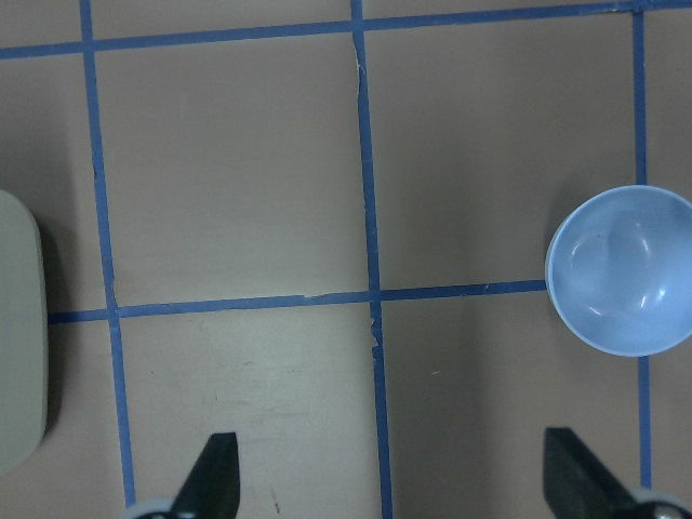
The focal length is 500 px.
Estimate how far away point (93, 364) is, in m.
0.465
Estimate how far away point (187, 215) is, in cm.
45.5
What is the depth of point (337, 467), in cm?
46.8
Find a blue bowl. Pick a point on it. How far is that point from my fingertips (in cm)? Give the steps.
Where the fingertips would meet: at (387, 441), depth ≈ 16.0 cm
Blue bowl: at (619, 262), depth ≈ 44.5 cm
Forward = object depth − fingertip depth = 44.5 − 16.0 = 28.5 cm
Right of the fingertips ≈ 22.8 cm
Down from the fingertips ≈ -5.7 cm
Distance = √(forward² + right² + down²) = √(28.5² + 22.8² + (-5.7)²) = 36.9 cm
